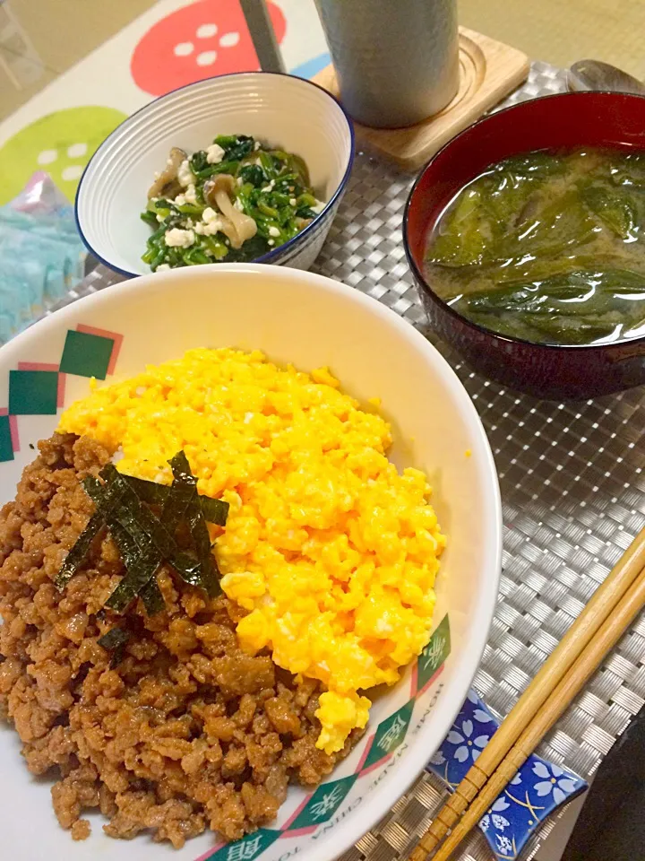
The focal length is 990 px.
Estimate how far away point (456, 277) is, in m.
0.36
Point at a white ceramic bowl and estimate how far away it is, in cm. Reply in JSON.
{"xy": [194, 131], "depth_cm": 45.9}
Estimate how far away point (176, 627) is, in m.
0.31
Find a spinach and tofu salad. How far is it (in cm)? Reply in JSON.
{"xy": [226, 203], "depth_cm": 43.7}
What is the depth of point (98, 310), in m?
0.37
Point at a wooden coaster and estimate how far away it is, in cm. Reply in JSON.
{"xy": [463, 109], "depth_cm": 44.8}
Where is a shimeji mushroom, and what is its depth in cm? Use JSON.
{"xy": [228, 211], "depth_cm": 43.3}
